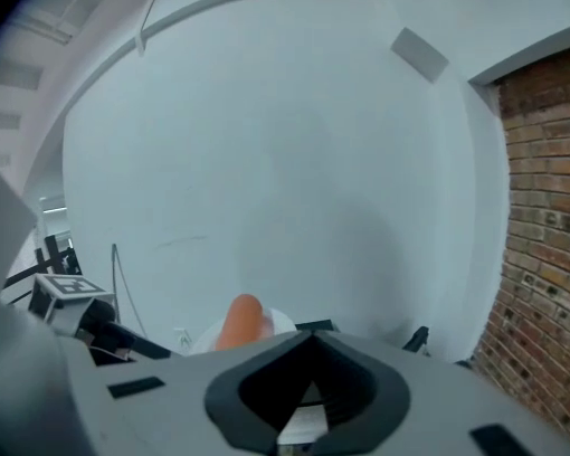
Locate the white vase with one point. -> Can't see any white vase.
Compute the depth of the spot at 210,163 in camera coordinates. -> 61.4 centimetres.
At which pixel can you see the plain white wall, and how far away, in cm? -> 292,159, 57.0 centimetres
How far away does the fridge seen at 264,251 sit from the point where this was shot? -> No fridge in this image.
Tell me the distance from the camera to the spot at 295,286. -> 64.5 centimetres.
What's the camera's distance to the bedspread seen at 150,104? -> Bedspread not found.
